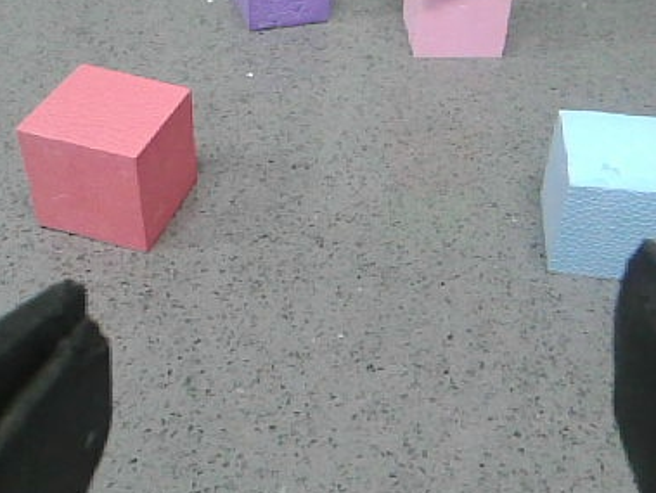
closer one (the spot at pixel (639, 90), the spot at pixel (21, 433)) = spot at pixel (21, 433)
closer one (the spot at pixel (376, 353), the spot at pixel (513, 128)) = spot at pixel (376, 353)
closer one (the spot at pixel (213, 11), the spot at pixel (483, 192)) = spot at pixel (483, 192)
direct distance the spot at pixel (639, 90)–the spot at pixel (213, 11) (mm) = 302
direct distance the spot at pixel (376, 353)–the spot at pixel (182, 263) (mm) = 108
depth reading for the spot at pixel (182, 263) (mm) = 425
the spot at pixel (483, 192)–the spot at pixel (513, 128) distance (mm) = 67
